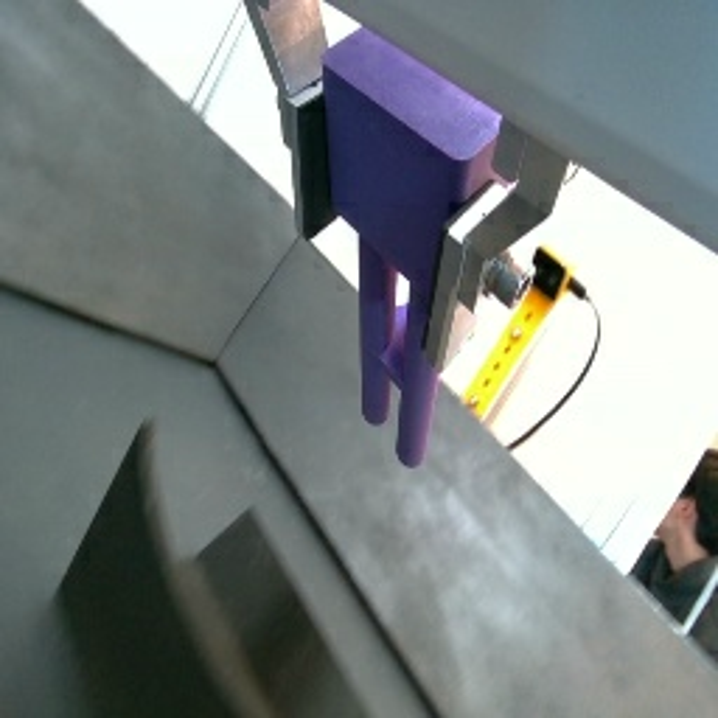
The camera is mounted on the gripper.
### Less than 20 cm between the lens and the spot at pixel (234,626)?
no

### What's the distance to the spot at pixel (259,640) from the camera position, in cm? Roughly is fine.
24

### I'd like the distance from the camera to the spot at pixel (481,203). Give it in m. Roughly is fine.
0.11

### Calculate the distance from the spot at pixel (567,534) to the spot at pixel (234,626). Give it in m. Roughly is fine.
0.32

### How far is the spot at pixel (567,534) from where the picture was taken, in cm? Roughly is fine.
41

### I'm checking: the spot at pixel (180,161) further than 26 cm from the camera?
yes

